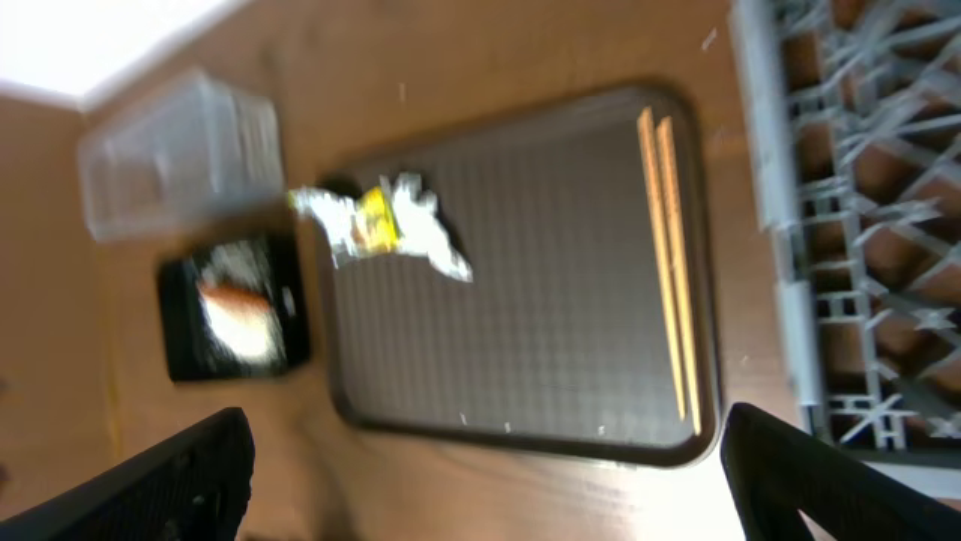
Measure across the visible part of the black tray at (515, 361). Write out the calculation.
True size ≈ 30.2 cm
Edges: (504, 122), (527, 450)
Apparent size = √((527 - 504)² + (450 - 122)²) = 329 px
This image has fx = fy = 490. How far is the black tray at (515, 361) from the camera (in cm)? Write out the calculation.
Distance = focal length × true size / apparent size = 490 × 30.2 / 329 = 45.0 cm
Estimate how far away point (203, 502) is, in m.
0.082
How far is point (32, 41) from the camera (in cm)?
69.5
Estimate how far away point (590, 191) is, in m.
0.407
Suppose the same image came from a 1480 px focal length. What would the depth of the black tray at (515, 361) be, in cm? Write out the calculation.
Distance = focal length × true size / apparent size = 1480 × 30.2 / 329 = 135.9 cm
